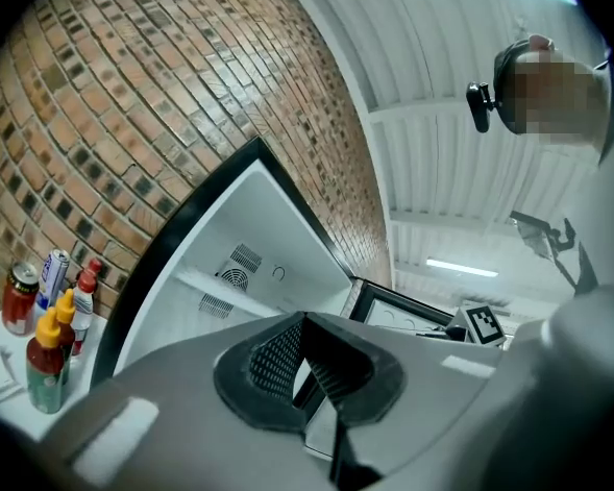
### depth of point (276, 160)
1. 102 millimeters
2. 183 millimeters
2

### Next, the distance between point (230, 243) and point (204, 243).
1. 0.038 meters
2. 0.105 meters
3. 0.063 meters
3

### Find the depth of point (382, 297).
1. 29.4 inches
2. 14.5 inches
2

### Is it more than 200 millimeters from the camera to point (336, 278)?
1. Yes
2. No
1

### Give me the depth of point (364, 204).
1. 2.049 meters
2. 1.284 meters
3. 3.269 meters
2

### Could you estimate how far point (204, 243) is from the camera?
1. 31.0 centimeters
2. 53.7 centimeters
1

